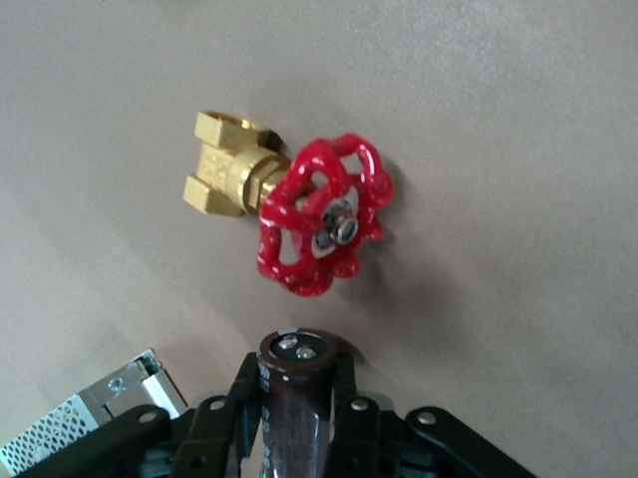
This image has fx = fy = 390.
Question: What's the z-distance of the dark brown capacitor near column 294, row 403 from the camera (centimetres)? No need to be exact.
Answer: 14 cm.

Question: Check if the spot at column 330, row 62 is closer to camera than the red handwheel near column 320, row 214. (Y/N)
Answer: N.

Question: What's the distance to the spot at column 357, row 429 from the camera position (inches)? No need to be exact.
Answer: 4 in.

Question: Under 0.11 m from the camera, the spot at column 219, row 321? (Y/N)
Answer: N.

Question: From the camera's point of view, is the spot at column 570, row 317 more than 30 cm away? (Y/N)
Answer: N.

